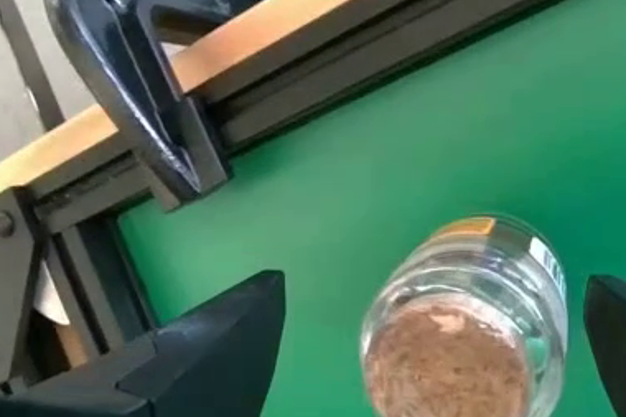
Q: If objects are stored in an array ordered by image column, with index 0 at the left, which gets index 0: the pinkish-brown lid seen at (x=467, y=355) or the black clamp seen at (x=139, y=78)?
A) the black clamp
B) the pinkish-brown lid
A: A
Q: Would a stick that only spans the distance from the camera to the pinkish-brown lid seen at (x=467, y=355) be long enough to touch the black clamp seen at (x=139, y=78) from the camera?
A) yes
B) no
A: B
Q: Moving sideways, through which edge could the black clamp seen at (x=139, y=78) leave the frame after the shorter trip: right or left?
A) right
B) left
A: B
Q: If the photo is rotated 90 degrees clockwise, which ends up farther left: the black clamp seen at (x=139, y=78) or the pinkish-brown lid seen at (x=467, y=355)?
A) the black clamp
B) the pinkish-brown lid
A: B
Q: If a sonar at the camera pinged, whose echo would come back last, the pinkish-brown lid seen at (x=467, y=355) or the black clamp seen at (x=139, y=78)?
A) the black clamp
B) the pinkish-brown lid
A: A
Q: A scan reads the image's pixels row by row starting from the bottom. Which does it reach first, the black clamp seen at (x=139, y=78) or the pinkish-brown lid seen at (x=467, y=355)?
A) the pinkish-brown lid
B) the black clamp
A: A
